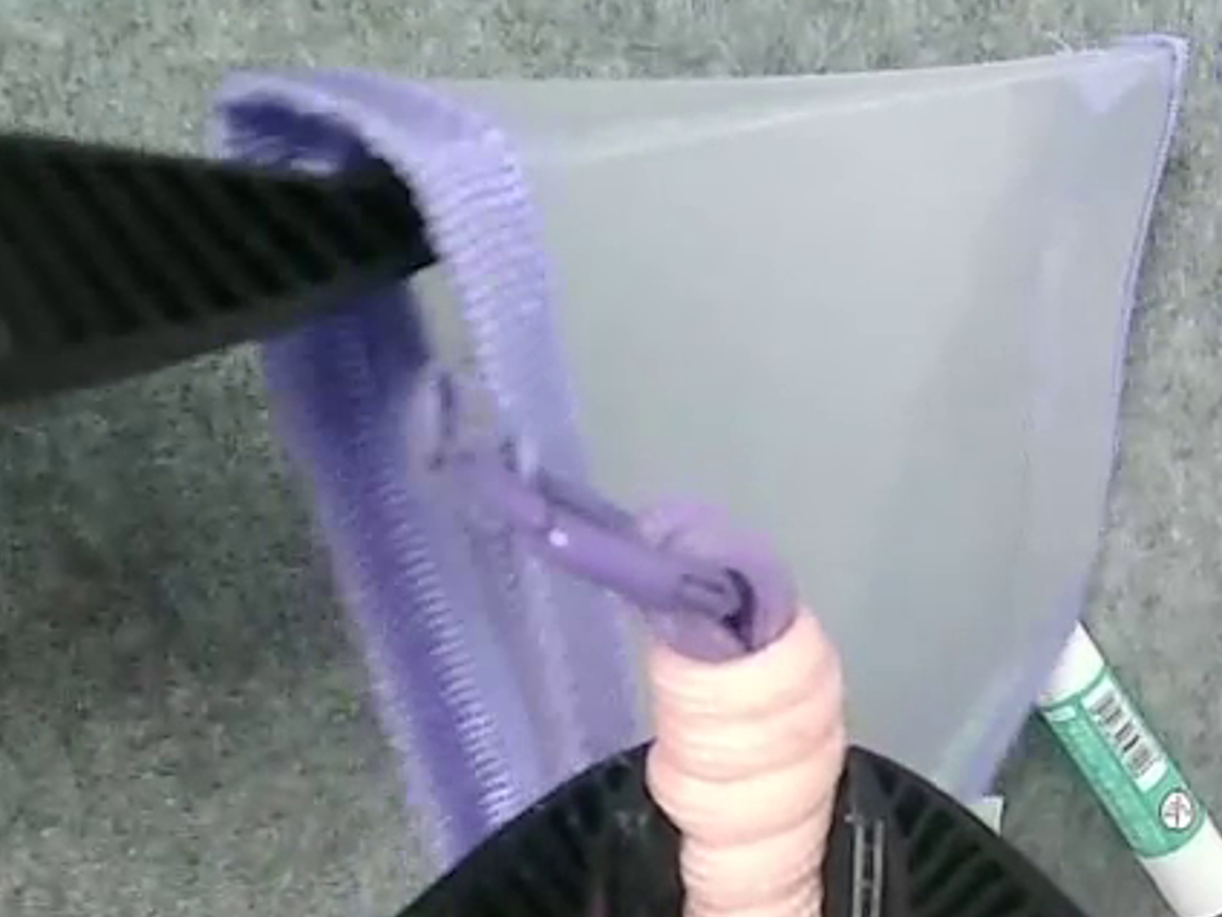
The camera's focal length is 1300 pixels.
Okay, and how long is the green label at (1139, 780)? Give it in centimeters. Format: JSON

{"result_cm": 4.6}

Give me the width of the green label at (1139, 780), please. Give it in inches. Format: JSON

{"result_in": 0.8}

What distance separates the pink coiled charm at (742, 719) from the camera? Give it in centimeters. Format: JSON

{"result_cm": 11.7}

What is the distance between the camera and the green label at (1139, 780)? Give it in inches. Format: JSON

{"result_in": 12.6}

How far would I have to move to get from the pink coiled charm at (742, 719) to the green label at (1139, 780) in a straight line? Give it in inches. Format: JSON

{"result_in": 8.8}

